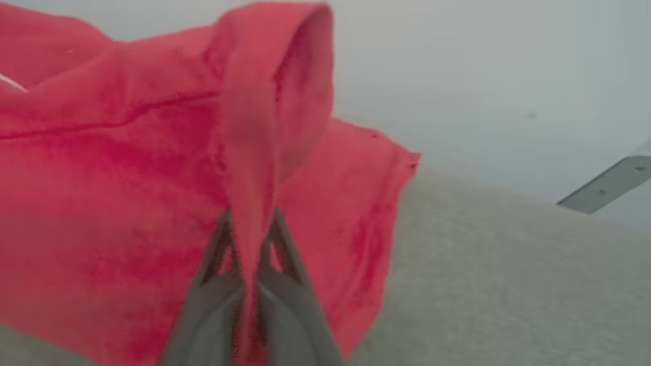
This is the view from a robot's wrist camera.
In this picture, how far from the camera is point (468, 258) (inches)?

10.7 inches

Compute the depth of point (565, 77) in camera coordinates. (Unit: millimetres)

387 millimetres

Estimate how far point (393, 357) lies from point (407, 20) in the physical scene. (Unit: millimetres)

239 millimetres

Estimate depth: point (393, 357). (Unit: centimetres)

22.1 centimetres

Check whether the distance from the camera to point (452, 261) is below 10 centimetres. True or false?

false

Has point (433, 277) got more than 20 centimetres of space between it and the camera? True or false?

true

